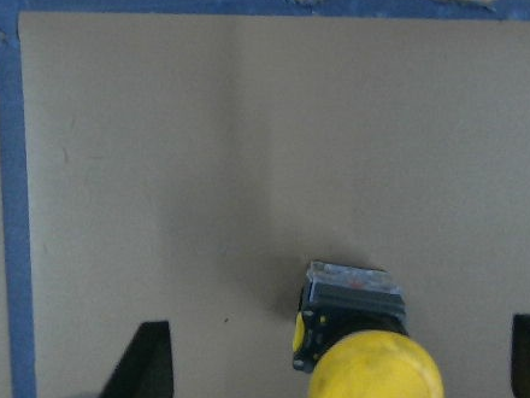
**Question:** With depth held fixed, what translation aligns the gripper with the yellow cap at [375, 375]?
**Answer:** right 1.1 cm; down 1.2 cm

